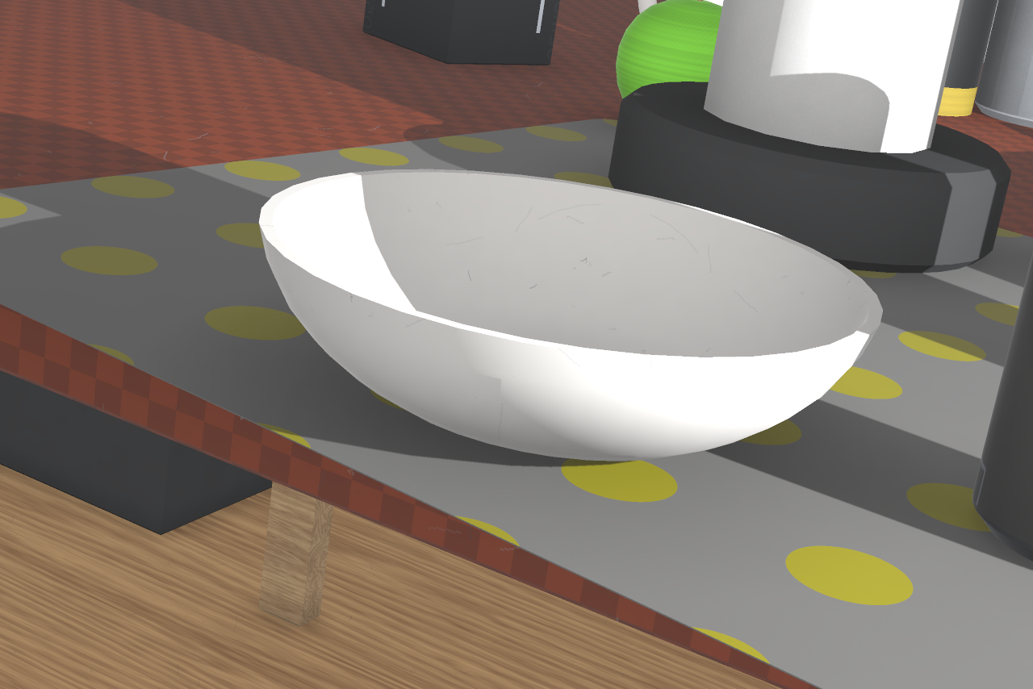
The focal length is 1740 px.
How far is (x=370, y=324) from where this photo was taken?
1.146 ft

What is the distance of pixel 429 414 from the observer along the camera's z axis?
366mm

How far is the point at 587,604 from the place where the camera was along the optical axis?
38.1 centimetres

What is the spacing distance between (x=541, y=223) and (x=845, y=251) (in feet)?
0.486

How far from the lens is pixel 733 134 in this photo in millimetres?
590

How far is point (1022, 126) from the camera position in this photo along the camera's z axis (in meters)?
0.923

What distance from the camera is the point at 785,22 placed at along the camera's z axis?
1.926 feet

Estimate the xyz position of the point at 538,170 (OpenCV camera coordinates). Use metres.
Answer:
(0.008, -0.065, 0.652)

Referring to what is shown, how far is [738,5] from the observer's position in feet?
1.980

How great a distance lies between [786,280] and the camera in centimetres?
44.0

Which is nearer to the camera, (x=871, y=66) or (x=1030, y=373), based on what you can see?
(x=1030, y=373)

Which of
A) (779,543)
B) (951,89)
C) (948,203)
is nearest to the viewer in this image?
(779,543)

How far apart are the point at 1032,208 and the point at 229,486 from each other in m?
1.604

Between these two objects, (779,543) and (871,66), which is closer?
(779,543)

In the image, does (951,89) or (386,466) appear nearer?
(386,466)

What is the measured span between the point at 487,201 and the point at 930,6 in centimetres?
20.5

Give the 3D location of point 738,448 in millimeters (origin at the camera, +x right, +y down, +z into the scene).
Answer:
(52, 24, 407)

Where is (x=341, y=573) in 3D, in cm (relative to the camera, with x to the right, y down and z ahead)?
(-20.9, 27.4, 208.6)

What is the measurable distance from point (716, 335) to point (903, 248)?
15.9 centimetres

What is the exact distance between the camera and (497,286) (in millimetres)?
458

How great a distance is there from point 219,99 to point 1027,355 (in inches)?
16.07

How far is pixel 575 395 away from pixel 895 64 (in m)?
0.291

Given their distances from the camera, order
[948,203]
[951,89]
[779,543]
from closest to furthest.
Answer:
[779,543]
[948,203]
[951,89]
